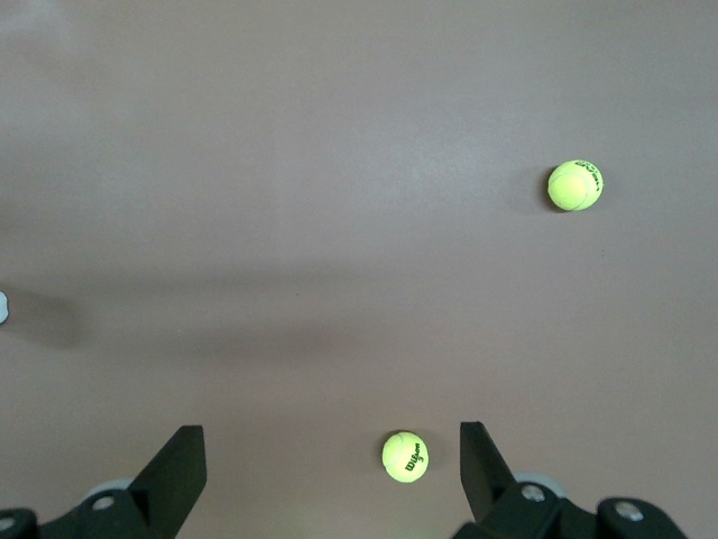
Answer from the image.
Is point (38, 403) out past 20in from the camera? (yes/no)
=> Yes.
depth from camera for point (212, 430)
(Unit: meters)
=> About 0.685m.
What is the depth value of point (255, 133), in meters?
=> About 0.609m.
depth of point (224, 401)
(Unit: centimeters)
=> About 67.7cm.
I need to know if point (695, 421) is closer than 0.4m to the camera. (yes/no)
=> No.
